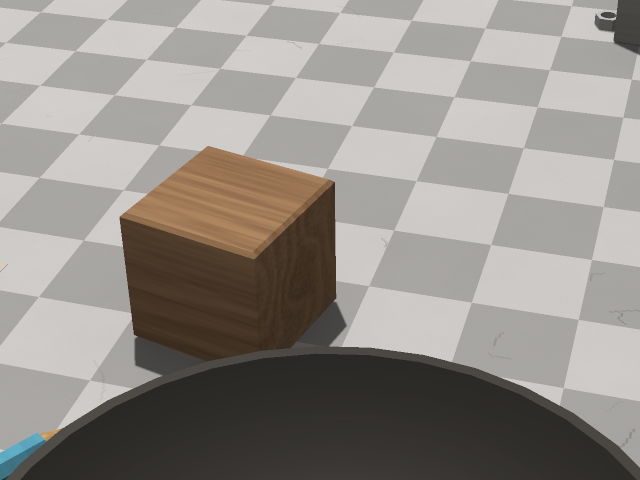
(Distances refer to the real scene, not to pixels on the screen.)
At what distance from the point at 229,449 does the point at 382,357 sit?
0.04 meters

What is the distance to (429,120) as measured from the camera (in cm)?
49.4

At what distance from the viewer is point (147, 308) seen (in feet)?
1.24

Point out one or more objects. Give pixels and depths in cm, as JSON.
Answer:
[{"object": "cube", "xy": [230, 256], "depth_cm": 34.9}]

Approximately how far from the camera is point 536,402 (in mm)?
309

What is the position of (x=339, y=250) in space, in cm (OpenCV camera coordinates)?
(0.6, 0.3, 42.4)

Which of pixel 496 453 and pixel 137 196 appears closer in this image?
pixel 496 453

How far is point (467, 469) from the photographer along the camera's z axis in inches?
12.45

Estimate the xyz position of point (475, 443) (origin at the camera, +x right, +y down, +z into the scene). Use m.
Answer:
(0.038, 0.049, 0.317)

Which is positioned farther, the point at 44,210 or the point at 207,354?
the point at 44,210

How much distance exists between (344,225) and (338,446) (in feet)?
0.41

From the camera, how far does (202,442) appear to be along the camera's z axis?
0.32 metres

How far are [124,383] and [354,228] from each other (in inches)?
4.04

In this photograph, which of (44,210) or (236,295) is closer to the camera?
(236,295)

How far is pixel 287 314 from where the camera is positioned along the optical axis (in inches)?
14.66

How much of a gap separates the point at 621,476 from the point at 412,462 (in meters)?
0.05

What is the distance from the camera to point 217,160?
1.265 feet

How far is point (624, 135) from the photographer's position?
18.99 inches
